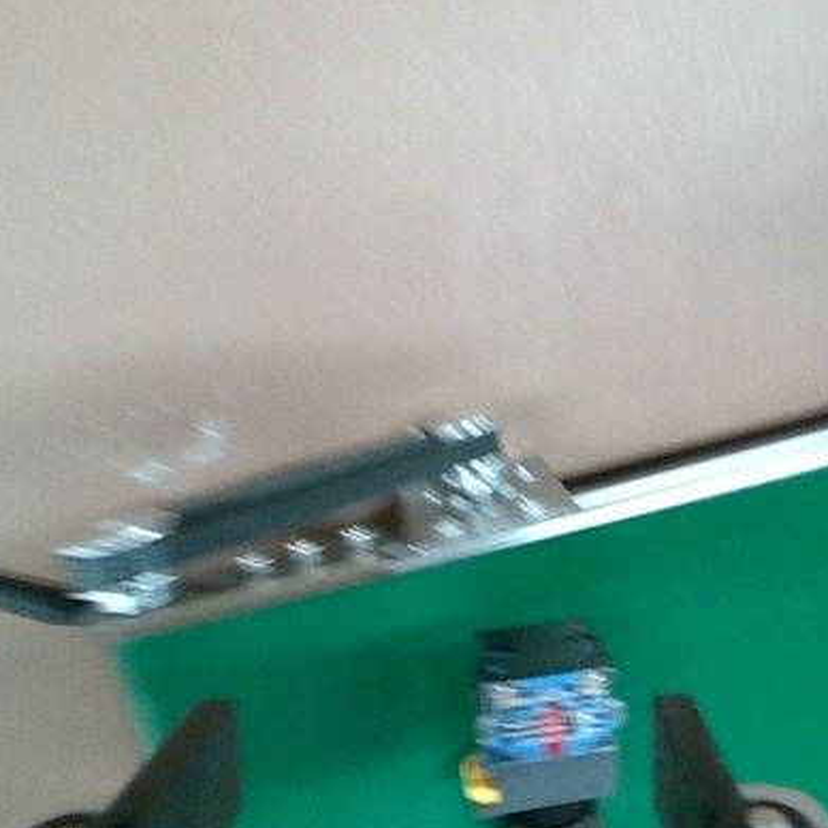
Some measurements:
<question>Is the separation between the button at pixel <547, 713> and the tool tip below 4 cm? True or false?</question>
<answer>False</answer>
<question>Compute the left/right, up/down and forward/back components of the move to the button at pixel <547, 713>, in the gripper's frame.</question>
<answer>Right by 2.3 cm / down by 2.1 cm / forward by 5.0 cm</answer>
